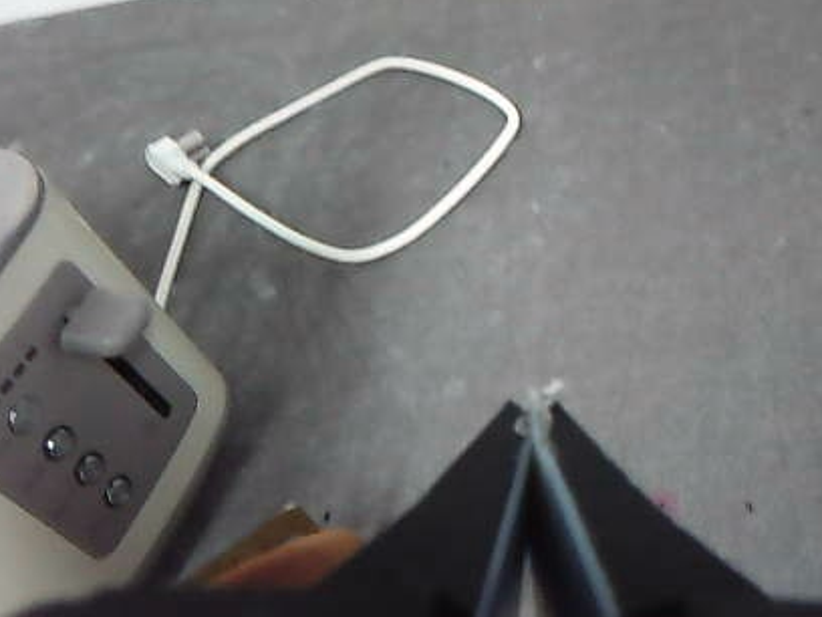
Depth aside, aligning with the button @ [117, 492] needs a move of 0.180 meters to the left and 0.164 meters down.
